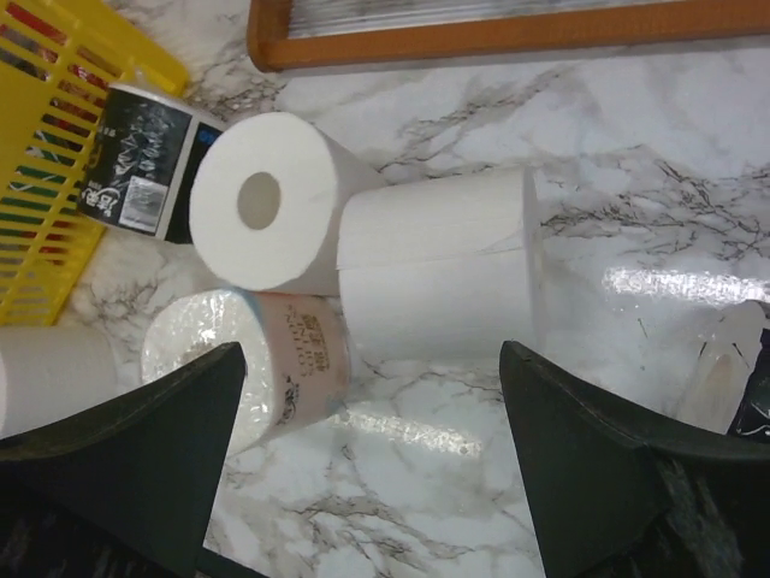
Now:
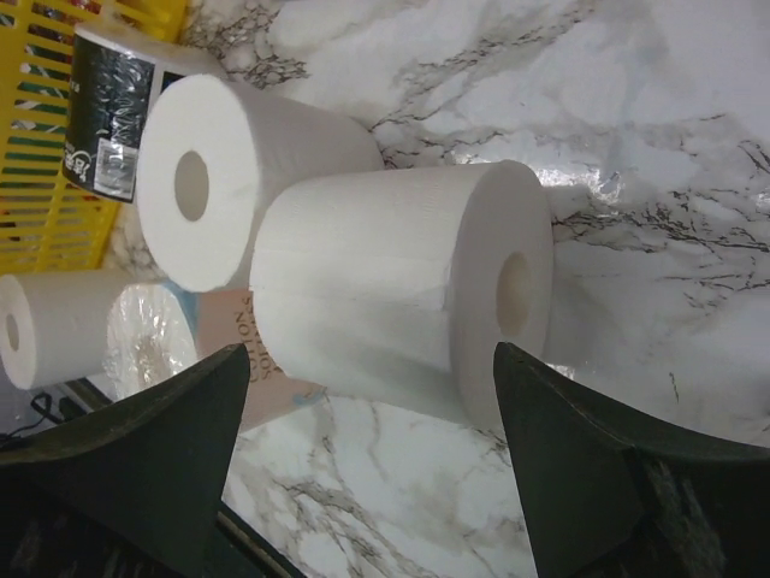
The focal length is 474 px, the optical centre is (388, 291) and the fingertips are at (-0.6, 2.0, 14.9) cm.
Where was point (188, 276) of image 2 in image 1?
[252, 277]
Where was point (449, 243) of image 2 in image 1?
[518, 206]
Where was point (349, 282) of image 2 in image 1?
[439, 244]
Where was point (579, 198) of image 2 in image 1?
[555, 205]
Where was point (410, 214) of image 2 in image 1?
[482, 194]
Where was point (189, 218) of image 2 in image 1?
[254, 227]
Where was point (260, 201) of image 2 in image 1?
[337, 203]
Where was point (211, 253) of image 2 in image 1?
[283, 252]
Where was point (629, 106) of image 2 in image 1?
[581, 143]
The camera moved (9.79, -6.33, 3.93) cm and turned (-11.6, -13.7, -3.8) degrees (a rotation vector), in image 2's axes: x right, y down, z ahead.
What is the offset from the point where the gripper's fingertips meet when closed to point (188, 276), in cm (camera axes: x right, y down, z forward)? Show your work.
Same point in image 1: (252, 277)
Lens distortion: small
Corrected for the turn = (252, 277) rotated by (11.6, 13.7, 3.8) degrees = (371, 176)
Disparity in x = 371 − 188 = 183 px
Pixels from centre = 371 − 388 = -17 px
Depth = (focal length × move right − pixels from centre × move ahead) / disparity = (474 × 9.79 − (-17) × 3.93) / 183 = (4640.46 − (-66.81)) / 183 = 4707.27 / 183 = 25.7 cm
Right of the camera = (x − centre x) × depth / focal length = (188 − 388) × 25.7 / 474 = -10.8 cm
Down from the camera = (y − centre y) × depth / focal length = (276 − 291) × 25.7 / 474 = -0.8 cm
From the fingertips = (right, down, depth) − fingertips = (-10.8, -0.8, 25.7) − (-0.6, 2.0, 14.9) = (-10.2, -2.8, 10.8) cm
Between the fingers? no
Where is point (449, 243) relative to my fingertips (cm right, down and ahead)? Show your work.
Same point in image 1: (518, 206)
Lens distortion: small
Corrected for the turn = (518, 206) rotated by (11.6, 13.7, 3.8) degrees = (675, 101)
Disparity in x = 675 − 449 = 226 px
Pixels from centre = 675 − 388 = 287 px
Depth = (focal length × move right − pixels from centre × move ahead) / disparity = (474 × 9.79 − 287 × 3.93) / 226 = (4640.46 − 1127.91) / 226 = 3512.55 / 226 = 15.5 cm
Right of the camera = (x − centre x) × depth / focal length = (449 − 388) × 15.5 / 474 = 2.0 cm
Down from the camera = (y − centre y) × depth / focal length = (243 − 291) × 15.5 / 474 = -1.6 cm
From the fingertips = (right, down, depth) − fingertips = (2.0, -1.6, 15.5) − (-0.6, 2.0, 14.9) = (2.6, -3.6, 0.6) cm
Between the fingers? no
